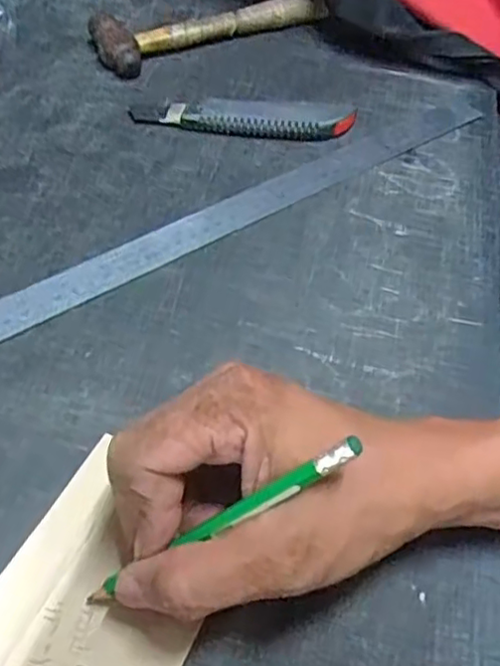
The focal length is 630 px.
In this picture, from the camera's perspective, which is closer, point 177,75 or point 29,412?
point 29,412

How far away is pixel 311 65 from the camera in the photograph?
527mm

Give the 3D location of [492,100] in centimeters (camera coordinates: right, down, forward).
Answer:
(20.3, -19.5, 50.8)

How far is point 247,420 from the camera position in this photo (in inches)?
8.76

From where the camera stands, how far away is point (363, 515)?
0.224 meters

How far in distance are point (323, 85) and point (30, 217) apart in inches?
10.03

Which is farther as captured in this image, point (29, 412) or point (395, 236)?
point (395, 236)

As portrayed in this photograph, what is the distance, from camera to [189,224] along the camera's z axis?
15.68 inches

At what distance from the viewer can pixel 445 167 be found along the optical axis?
449 mm

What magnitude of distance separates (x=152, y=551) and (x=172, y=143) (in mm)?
307

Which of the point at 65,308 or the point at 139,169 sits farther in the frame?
the point at 139,169

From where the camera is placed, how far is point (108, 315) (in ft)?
1.161

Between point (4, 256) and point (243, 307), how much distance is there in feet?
0.496

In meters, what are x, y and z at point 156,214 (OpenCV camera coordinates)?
(-0.061, -0.078, 0.409)

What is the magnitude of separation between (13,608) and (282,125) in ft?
1.136

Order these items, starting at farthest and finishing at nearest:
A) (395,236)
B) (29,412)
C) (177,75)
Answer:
(177,75) > (395,236) > (29,412)

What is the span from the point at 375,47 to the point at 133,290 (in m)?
0.328

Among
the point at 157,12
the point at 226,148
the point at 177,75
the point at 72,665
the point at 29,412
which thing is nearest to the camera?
the point at 72,665

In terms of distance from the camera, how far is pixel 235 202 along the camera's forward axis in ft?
1.360

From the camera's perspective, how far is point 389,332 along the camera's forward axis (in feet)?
1.158

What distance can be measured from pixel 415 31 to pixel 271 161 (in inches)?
7.44

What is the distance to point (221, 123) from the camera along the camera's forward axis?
0.456 metres

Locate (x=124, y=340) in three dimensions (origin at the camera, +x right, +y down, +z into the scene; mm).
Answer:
(-68, 4, 344)
